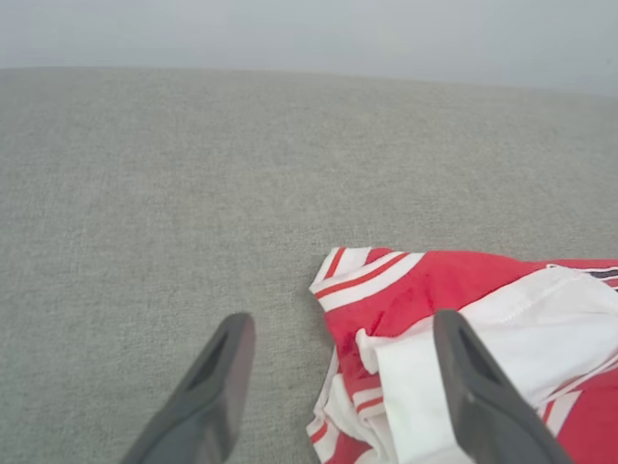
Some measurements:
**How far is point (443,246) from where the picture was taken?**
288 mm

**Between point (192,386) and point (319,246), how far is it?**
203 mm

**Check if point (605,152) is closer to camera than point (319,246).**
no

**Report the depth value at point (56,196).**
298 mm

